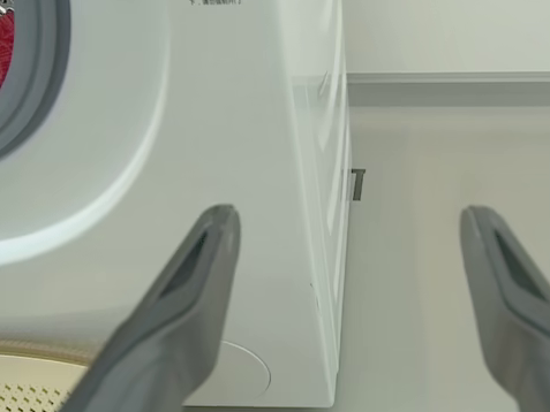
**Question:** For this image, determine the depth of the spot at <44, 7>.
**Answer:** 342 mm

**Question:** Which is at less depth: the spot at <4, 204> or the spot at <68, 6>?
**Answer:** the spot at <68, 6>

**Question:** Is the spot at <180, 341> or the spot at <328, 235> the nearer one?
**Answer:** the spot at <180, 341>

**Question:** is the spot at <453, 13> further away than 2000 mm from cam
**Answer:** no

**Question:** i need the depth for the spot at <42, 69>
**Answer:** 366 mm

